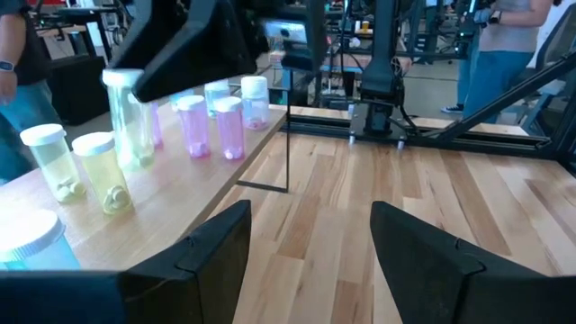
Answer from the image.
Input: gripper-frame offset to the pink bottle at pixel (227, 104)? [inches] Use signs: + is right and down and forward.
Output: [-2.7, -0.6, 7.0]
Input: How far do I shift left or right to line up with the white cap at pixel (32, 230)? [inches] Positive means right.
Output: -4.9
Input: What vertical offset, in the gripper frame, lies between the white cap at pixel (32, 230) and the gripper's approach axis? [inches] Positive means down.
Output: 0.6
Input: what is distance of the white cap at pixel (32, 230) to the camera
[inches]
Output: 5.0
